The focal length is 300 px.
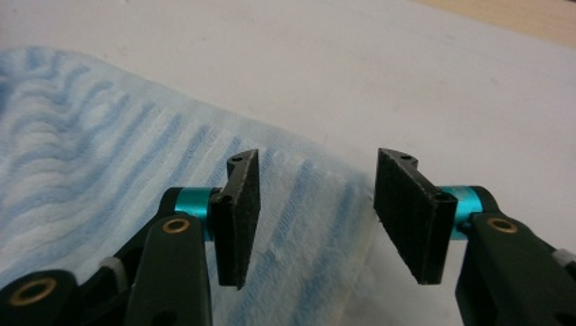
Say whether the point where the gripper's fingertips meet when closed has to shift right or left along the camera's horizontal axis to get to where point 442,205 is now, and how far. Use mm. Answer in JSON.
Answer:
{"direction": "right", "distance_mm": 26}

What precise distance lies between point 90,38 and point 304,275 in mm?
204

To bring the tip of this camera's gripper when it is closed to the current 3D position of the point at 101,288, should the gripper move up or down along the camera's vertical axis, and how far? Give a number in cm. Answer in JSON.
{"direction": "down", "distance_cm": 1.8}

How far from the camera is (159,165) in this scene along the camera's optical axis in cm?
13.9

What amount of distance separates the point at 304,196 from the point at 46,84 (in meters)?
0.172

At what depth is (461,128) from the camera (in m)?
0.131

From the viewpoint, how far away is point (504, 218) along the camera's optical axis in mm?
68

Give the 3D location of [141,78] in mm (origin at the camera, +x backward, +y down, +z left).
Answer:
(-171, -49, 84)

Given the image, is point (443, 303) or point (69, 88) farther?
point (69, 88)

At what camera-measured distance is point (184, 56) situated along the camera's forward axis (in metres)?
0.176

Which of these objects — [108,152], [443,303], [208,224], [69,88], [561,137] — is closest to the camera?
[208,224]

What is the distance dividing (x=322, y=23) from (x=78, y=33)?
16.6cm

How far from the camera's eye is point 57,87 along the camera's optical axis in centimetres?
17.4

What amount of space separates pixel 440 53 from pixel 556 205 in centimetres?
8.9

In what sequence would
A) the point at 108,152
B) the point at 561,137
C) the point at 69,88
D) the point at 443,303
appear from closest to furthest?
the point at 443,303 < the point at 561,137 < the point at 108,152 < the point at 69,88

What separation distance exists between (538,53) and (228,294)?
18.5 cm

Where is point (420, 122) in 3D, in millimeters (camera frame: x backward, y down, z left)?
(-135, -18, -61)

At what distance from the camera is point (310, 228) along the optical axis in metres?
0.116

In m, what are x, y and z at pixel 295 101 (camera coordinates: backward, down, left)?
(-0.149, -0.031, -0.004)

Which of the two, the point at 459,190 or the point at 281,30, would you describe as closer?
the point at 459,190

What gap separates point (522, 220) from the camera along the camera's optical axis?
0.109 meters

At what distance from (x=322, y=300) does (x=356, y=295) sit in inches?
0.47

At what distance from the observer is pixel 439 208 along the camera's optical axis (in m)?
0.065

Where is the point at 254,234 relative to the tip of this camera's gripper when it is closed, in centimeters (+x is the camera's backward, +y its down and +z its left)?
(-0.5, 2.2, 2.2)

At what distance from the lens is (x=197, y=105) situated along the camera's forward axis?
155 mm

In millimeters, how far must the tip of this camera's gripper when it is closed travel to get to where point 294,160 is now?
22

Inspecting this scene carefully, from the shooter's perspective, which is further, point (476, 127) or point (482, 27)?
point (482, 27)
